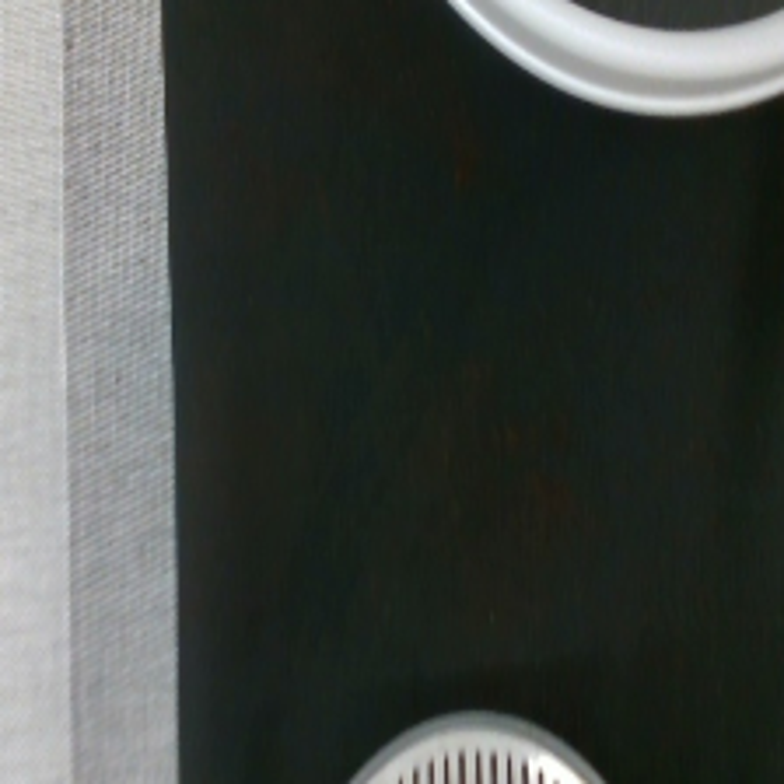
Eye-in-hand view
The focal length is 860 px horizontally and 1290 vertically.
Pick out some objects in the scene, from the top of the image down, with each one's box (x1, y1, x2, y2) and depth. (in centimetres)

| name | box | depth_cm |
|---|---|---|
| white plastic ring | [448, 0, 784, 116] | 35.0 |
| white fabric | [0, 0, 178, 784] | 35.1 |

